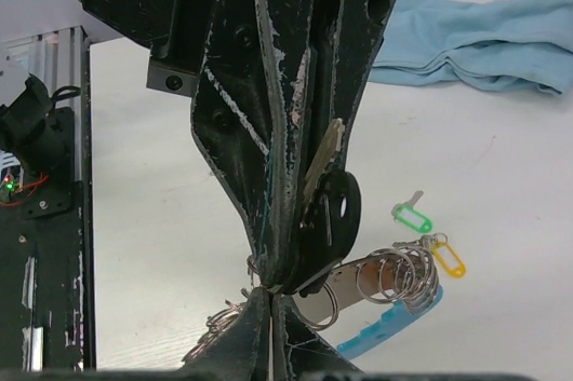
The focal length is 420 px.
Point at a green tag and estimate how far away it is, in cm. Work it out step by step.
Location: (409, 216)
Opposite edges: (397, 209), (431, 229)
Size in the image = √((431 - 397)² + (229 - 209)²) = 39 px
Real size ≈ 4.8 cm
Distance = focal length · real size / size in the image = 420 · 4.8 / 39 = 51.7 cm
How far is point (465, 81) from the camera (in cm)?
60.5
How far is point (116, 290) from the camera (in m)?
0.51
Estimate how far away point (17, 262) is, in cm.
53.6
